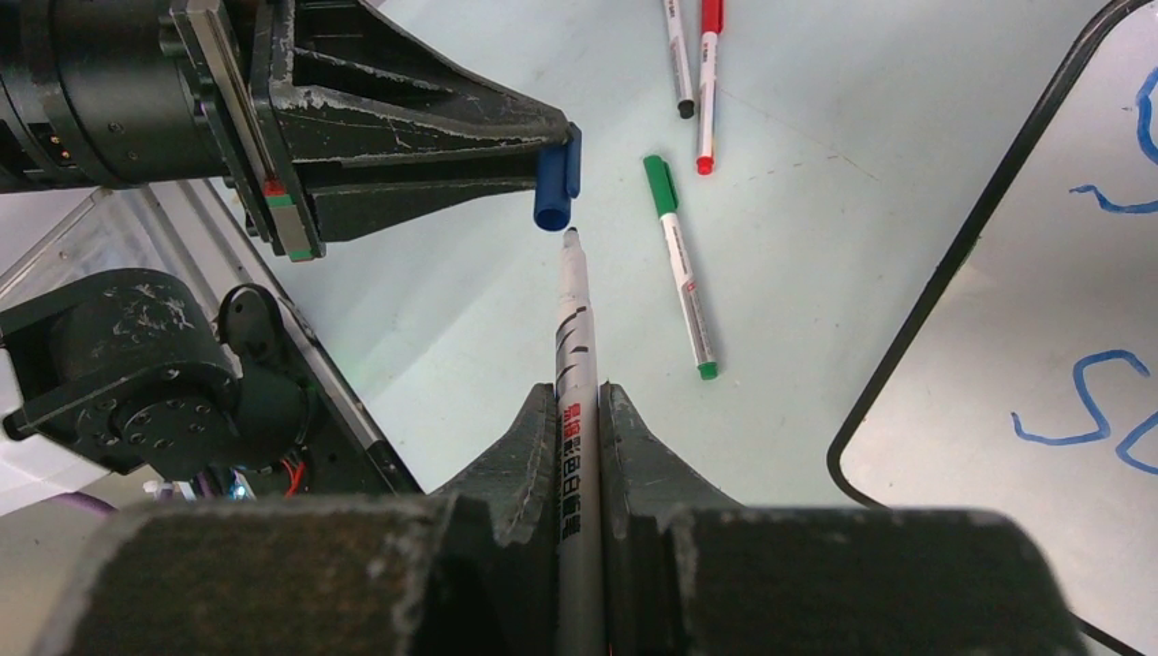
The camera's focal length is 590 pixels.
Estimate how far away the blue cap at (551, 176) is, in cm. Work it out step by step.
Physical span ≈ 1.3 cm
Edge pixels: (536, 175), (580, 178)
Span in the image = sqrt((580 - 536)^2 + (178 - 175)^2) = 44 px
Distance from the camera = focal length * physical span / span in the image = 590 * 1.3 / 44 = 17.4 cm
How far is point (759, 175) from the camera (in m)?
0.347
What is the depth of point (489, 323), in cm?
36.6
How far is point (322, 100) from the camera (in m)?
0.154
